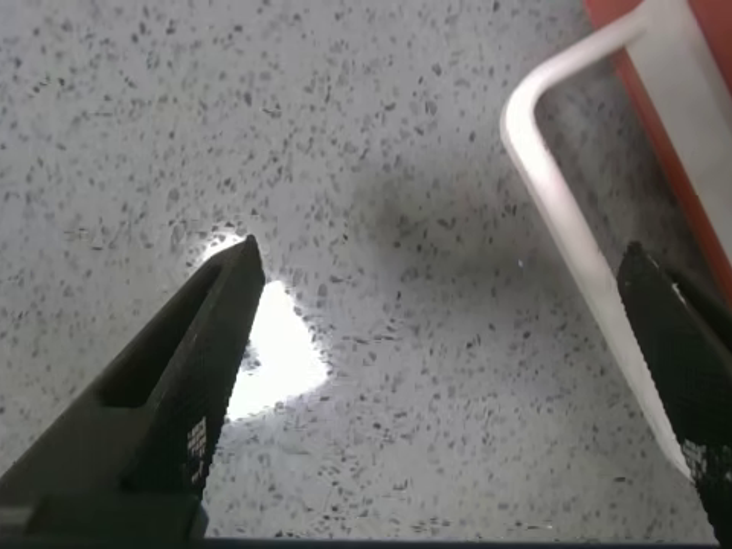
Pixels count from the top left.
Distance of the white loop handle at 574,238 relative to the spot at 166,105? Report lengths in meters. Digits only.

0.160

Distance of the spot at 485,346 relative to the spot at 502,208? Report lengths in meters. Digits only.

0.056

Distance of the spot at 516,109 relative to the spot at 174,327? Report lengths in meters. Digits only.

0.111

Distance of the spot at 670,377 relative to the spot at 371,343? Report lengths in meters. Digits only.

0.123

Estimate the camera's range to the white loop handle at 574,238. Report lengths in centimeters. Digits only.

14.7

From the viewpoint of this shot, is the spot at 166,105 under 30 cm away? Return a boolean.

true

